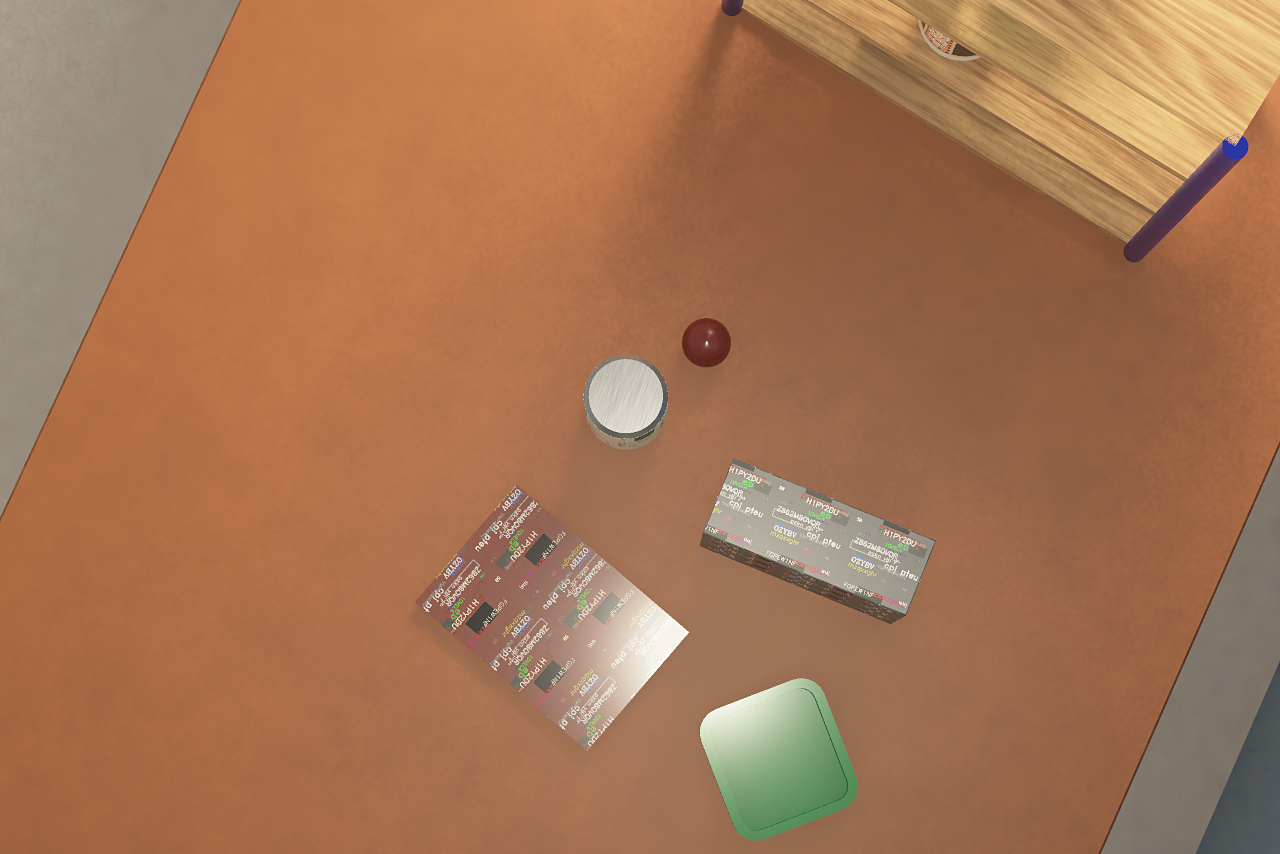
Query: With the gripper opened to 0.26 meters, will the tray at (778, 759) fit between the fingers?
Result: Yes
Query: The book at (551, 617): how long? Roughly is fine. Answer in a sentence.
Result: It's 0.2 meters long.
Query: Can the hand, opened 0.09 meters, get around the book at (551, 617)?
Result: No
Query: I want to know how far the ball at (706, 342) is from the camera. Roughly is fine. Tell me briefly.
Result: Roughly 3.3 meters.
